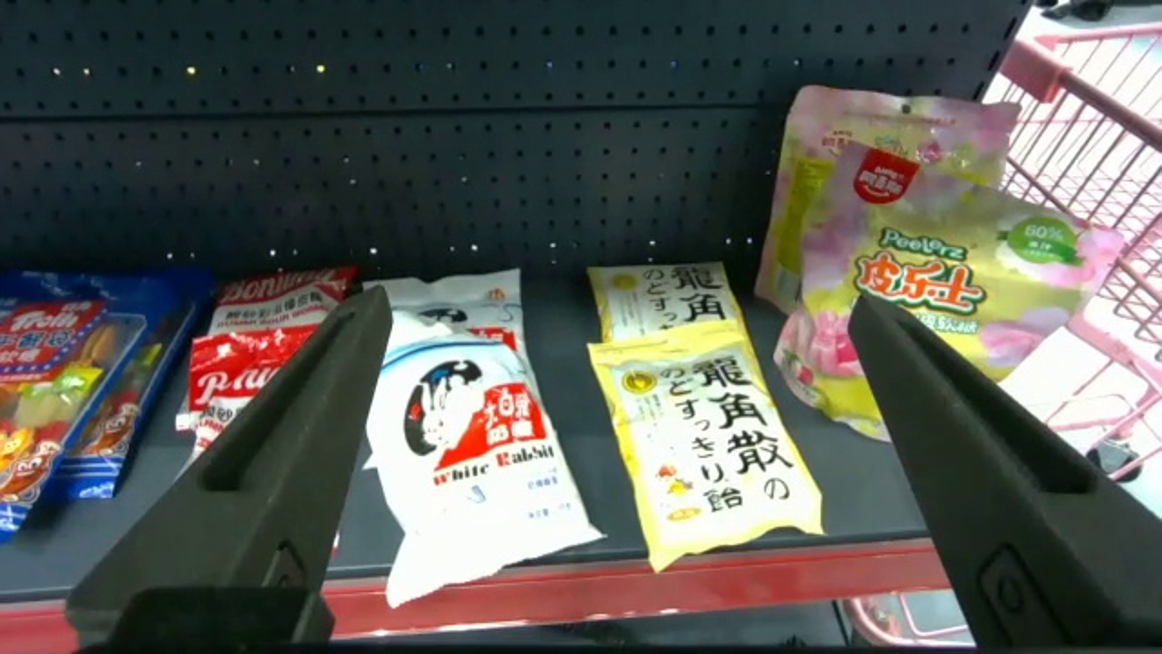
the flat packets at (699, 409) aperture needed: 10.8 centimetres.
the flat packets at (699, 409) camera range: 39.1 centimetres.
